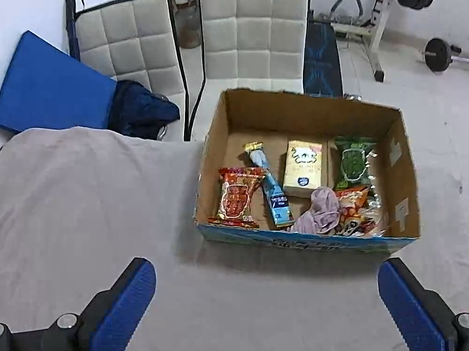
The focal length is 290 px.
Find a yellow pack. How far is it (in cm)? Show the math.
Position in the image: (305, 163)
Opposite edges: (300, 197), (307, 142)
Apparent size = sqrt((307 - 300)^2 + (197 - 142)^2) = 55 px
Actual size: about 10.1 cm
Depth = focal length * actual size / apparent size = 290 * 10.1 / 55 = 53.3 cm
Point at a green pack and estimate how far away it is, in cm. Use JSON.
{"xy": [353, 161], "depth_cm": 50.2}
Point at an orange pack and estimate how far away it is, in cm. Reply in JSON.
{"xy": [353, 201], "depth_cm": 46.4}
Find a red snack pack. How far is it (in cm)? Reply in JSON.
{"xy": [237, 196], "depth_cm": 48.2}
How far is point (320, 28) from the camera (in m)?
1.716
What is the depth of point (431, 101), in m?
1.723
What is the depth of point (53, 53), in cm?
63.0
